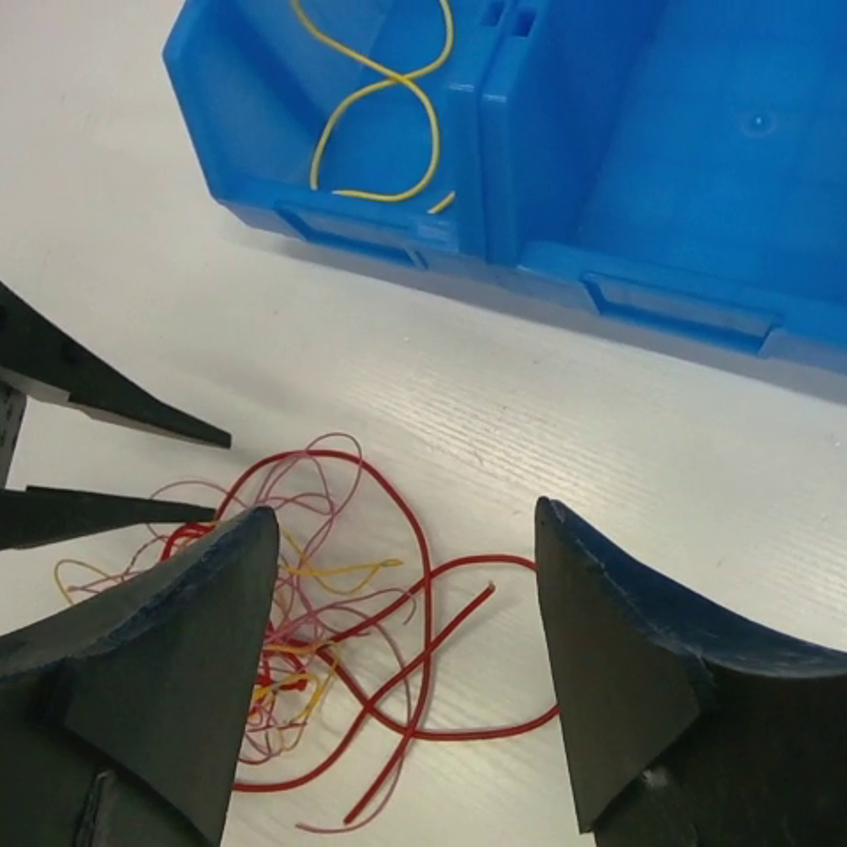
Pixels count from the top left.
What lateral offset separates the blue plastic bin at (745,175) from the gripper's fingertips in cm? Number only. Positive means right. +14.8
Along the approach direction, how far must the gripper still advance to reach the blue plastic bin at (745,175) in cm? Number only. 20.4
